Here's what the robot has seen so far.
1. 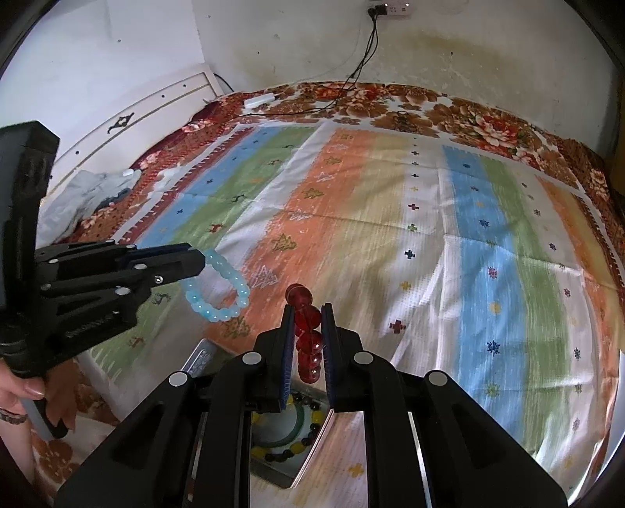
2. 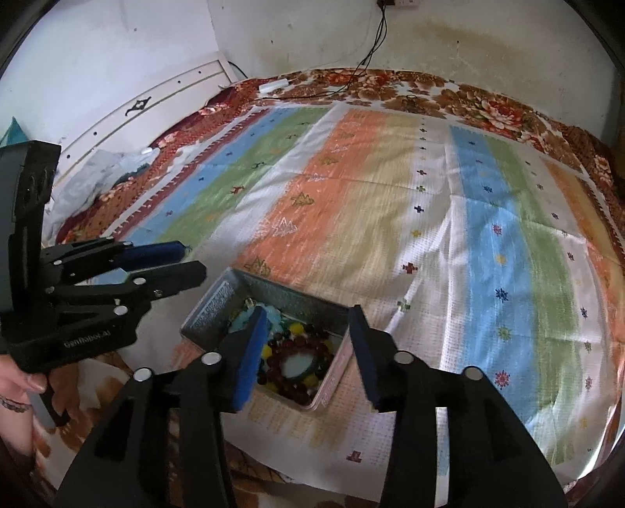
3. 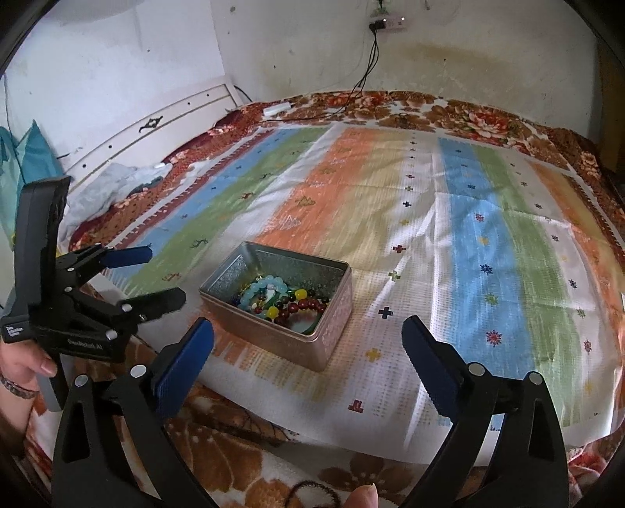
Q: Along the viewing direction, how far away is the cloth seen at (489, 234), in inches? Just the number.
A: 12.7
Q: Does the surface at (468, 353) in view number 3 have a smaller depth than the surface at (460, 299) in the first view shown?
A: Yes.
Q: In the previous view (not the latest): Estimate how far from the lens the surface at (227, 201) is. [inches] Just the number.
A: 16.6
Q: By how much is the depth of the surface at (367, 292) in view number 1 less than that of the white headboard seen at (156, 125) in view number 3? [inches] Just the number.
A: 20.9
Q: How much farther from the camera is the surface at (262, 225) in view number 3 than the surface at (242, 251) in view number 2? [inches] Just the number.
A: 3.3
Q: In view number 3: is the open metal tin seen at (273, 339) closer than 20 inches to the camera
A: Yes.
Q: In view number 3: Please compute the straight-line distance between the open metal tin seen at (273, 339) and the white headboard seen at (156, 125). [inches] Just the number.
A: 46.0
